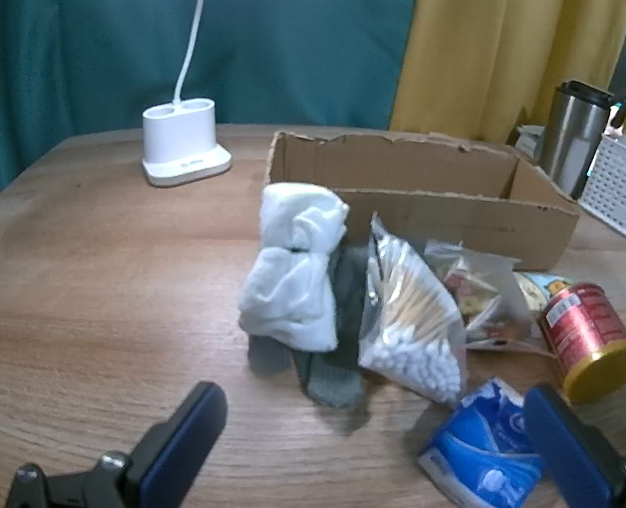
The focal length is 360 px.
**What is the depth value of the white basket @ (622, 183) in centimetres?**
32.7 centimeters

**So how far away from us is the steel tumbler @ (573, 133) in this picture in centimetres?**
36.6 centimeters

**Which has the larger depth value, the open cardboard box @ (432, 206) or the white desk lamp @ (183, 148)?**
the white desk lamp

